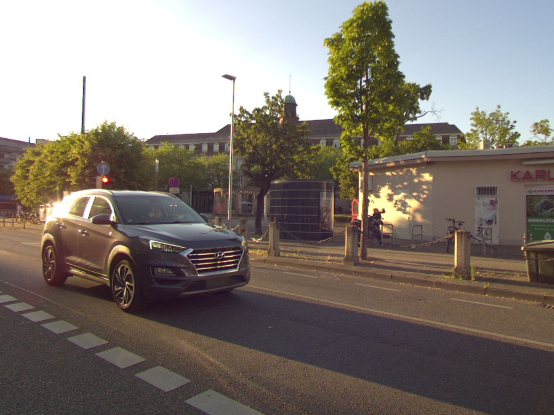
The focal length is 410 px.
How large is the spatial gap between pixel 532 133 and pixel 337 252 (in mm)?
33589

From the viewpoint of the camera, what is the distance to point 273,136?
2127cm

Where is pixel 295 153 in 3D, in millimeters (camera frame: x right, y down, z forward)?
(1012, -2906, 22224)

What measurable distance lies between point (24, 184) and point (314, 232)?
37.6 meters

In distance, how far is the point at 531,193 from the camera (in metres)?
16.5

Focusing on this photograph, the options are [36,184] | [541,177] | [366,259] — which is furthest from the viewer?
[36,184]

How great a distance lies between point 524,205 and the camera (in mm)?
16534

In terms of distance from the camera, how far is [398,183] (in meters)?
20.0

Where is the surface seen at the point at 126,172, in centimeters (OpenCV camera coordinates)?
(-1071, -243, 2927)

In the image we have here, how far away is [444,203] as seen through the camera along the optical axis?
18.0m

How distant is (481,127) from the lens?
31.7 m

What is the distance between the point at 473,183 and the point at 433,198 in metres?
1.80

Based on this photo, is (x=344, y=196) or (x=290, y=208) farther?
(x=344, y=196)

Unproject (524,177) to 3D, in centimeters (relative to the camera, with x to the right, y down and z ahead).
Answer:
(1021, -121, 1646)

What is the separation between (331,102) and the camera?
10962 millimetres

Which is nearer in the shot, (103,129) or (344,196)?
(103,129)

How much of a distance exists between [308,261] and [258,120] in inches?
502

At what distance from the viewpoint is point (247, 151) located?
24.9 meters

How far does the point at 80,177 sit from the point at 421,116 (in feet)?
78.4

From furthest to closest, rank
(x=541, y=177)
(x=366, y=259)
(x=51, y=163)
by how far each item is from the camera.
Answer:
1. (x=51, y=163)
2. (x=541, y=177)
3. (x=366, y=259)

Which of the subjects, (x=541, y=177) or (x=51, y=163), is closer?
(x=541, y=177)

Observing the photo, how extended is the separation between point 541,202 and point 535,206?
302 millimetres

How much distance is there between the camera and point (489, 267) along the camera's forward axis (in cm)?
1042
